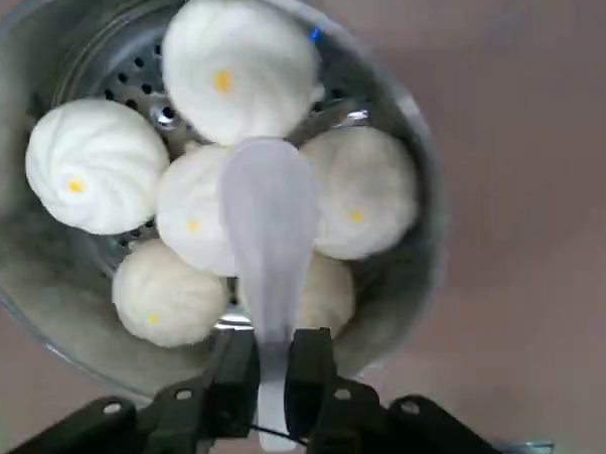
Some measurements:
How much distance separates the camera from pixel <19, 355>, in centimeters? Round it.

~48 cm

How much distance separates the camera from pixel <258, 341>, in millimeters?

~140 mm

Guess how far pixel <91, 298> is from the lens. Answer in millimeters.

~273 mm

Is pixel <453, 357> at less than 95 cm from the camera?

yes

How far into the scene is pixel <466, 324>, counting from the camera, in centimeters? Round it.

~47 cm

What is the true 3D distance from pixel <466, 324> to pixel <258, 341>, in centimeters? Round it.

~40 cm

